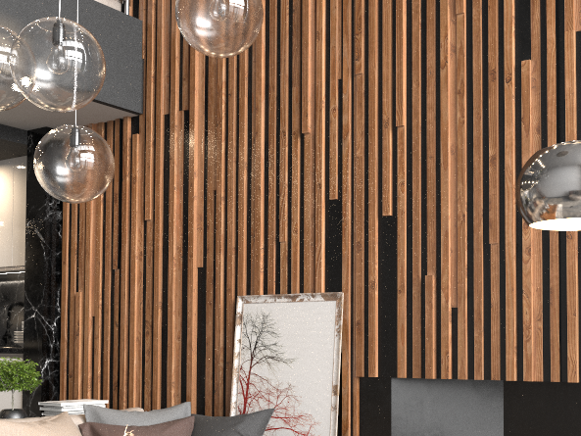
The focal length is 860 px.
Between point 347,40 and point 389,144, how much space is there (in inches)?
25.8

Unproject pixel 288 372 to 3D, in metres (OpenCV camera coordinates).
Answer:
(-0.01, 0.84, 4.63)

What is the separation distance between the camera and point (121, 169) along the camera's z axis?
18.8ft

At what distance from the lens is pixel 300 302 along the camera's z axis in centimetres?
468

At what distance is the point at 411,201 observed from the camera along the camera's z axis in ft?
14.4

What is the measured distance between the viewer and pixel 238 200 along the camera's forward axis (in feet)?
16.6

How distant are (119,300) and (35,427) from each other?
1690 millimetres

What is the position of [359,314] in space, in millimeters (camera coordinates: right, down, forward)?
(361, 510, 4477)

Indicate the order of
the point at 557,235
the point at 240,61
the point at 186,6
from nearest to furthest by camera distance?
the point at 186,6 < the point at 557,235 < the point at 240,61

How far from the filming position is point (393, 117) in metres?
4.52

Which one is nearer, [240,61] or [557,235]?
[557,235]

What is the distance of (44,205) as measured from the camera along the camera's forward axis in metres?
5.93

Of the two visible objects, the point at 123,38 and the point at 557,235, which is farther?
the point at 123,38

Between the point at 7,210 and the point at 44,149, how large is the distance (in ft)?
13.5

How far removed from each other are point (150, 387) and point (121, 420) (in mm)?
905

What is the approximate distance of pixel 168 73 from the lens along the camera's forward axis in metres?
5.56

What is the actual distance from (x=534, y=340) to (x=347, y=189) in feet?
4.30

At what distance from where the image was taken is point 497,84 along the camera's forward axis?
418 cm

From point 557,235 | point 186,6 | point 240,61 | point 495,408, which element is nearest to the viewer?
point 186,6

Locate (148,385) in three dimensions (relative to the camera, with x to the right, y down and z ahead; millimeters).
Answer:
(-887, 1047, 5338)

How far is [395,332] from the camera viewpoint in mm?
4354

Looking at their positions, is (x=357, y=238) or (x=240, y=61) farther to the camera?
(x=240, y=61)

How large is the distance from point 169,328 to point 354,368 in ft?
4.41
